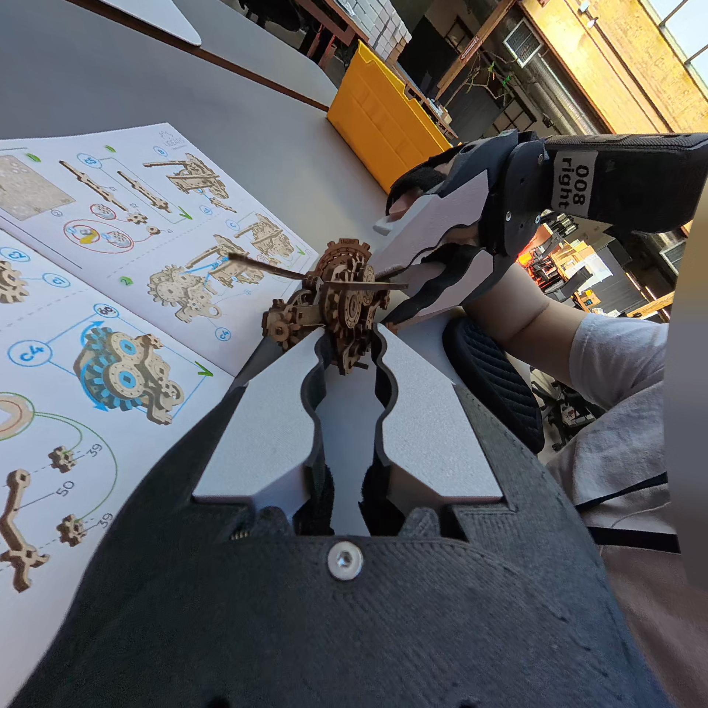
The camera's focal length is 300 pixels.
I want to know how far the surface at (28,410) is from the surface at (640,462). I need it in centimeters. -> It comes to 45 cm.
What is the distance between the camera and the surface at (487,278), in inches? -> It's 9 in away.
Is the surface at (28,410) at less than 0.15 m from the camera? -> yes
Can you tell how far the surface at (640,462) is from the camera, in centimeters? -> The camera is 29 cm from the surface at (640,462).
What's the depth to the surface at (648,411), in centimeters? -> I'd estimate 32 cm.
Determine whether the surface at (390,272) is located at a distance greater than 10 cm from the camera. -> yes
